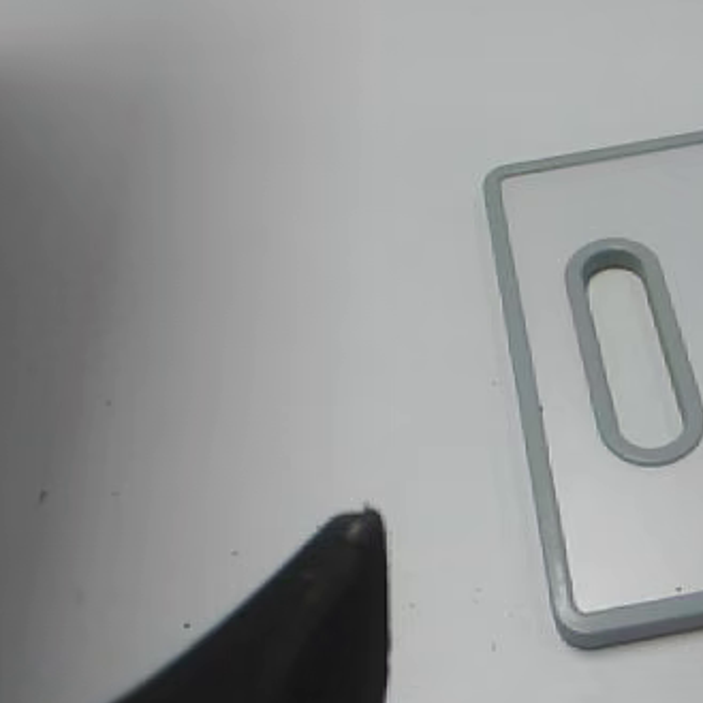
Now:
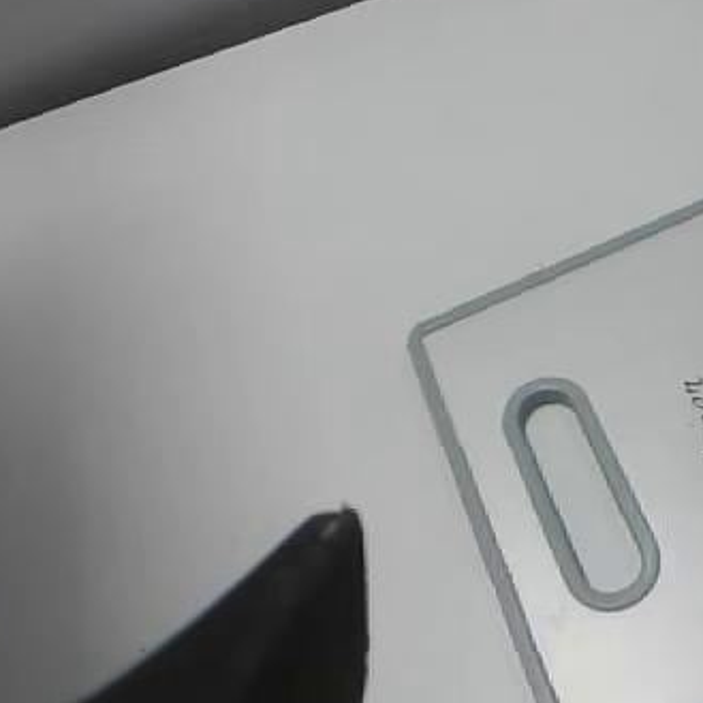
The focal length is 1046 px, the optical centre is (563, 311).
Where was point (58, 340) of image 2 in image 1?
[135, 112]
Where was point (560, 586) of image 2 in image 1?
[592, 430]
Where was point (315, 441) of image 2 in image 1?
[366, 250]
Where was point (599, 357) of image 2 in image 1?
[681, 231]
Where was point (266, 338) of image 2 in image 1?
[341, 150]
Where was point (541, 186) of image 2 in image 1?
[656, 72]
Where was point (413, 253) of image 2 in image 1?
[510, 105]
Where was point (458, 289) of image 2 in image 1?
[548, 145]
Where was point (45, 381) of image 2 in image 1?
[112, 144]
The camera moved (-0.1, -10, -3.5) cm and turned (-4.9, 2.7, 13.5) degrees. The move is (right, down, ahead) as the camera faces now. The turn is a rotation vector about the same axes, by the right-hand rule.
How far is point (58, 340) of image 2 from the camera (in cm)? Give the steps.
In image 1: (135, 112)
Lens distortion: small
Without the rotation = (135, 112) rotated by (4.9, -2.7, -13.5) degrees = (22, 129)
Parallax in y = 129 − 340 = -211 px
Pixels from centre = 129 − 311 = -182 px
Depth = (focal length × move down − pixels from centre × move ahead) ÷ parallax = (1046 × (-10) − (-182) × (-3.5)) ÷ (-211) = (-10460 − 637) ÷ (-211) = -11097 ÷ (-211) = 52.6 cm
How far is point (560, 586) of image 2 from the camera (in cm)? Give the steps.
In image 1: (592, 430)
Lens distortion: small
Without the rotation = (592, 430) rotated by (4.9, -2.7, -13.5) degrees = (559, 337)
Parallax in y = 337 − 586 = -249 px
Pixels from centre = 337 − 311 = 26 px
Depth = (focal length × move down − pixels from centre × move ahead) ÷ parallax = (1046 × (-10) − 26 × (-3.5)) ÷ (-249) = (-10460 − (-91)) ÷ (-249) = -10369 ÷ (-249) = 41.6 cm
